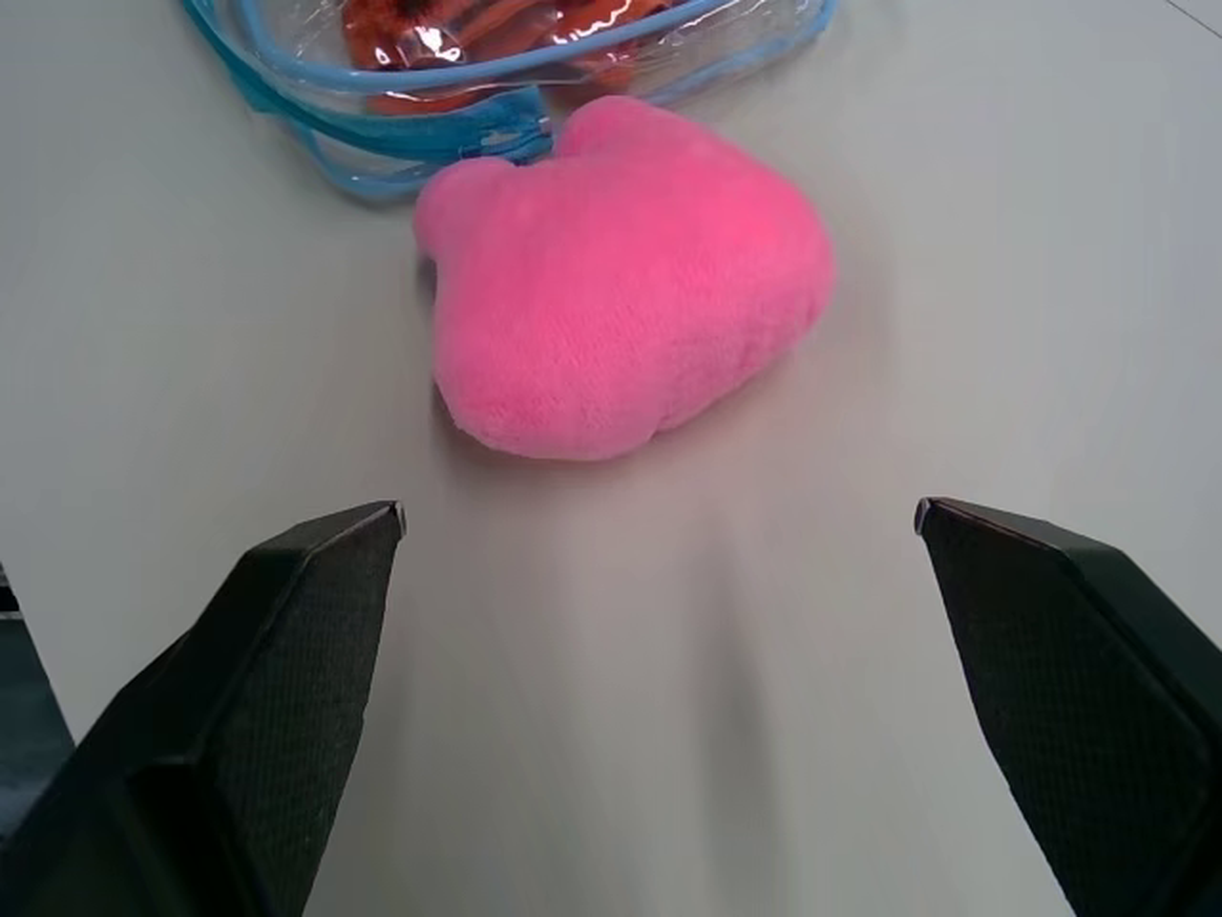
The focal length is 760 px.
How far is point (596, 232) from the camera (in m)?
0.16
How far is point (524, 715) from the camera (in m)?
0.17
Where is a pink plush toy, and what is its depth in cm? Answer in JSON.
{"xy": [625, 276], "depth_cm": 15.5}
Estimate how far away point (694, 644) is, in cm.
17.9
